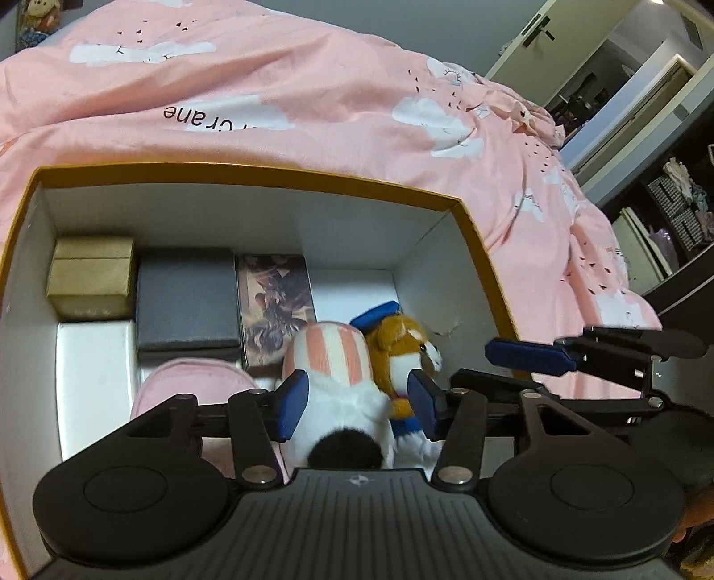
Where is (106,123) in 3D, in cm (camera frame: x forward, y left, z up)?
(21.1, 23.9, 16.5)

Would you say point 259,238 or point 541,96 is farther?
point 541,96

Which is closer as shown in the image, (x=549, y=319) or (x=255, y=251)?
(x=255, y=251)

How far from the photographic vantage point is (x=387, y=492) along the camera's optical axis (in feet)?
0.184

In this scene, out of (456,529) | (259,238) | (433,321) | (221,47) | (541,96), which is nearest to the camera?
(456,529)

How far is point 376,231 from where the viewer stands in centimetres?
26.1

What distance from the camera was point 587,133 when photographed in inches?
95.68

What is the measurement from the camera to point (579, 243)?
1.915 feet

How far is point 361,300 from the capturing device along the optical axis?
0.298 meters

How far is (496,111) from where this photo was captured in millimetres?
796

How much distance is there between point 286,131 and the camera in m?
0.300

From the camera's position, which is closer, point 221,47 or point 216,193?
point 216,193

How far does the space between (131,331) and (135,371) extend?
0.085ft

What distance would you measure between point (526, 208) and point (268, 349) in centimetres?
50.9

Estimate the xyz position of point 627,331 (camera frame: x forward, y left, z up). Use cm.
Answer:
(15.6, -16.5, -2.0)

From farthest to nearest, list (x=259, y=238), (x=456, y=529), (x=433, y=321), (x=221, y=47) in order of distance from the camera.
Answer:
(x=221, y=47), (x=433, y=321), (x=259, y=238), (x=456, y=529)

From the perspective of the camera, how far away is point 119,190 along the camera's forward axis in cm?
14.4

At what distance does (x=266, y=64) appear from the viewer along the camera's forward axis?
1.084ft

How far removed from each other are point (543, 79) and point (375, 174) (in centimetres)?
208.4

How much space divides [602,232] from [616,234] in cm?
145.8

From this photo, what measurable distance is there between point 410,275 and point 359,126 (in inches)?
7.80

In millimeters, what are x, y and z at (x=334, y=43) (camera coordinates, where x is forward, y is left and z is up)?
(378, 38, 369)

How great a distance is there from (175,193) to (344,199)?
10.9cm
